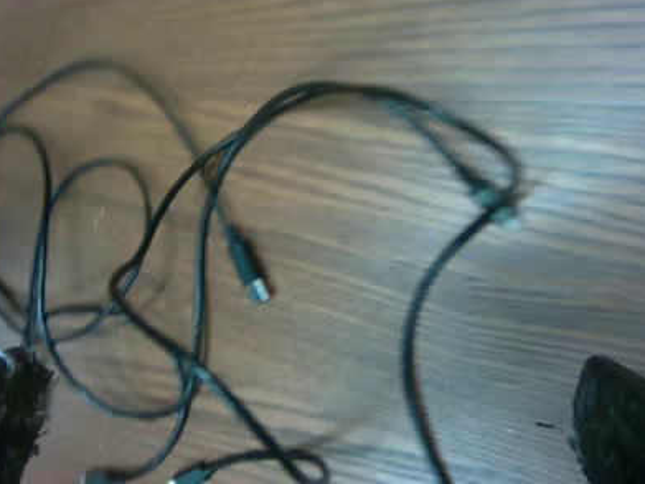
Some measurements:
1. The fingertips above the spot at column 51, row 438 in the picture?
Yes.
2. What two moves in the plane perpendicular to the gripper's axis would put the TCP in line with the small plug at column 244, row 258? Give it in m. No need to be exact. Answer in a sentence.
Shift 0.04 metres to the left and 0.10 metres down.
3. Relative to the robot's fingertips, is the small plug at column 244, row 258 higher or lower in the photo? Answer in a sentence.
The small plug at column 244, row 258 is higher in the photo.
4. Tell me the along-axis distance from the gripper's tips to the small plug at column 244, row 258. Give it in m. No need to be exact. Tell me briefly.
Still 0.19 metres.
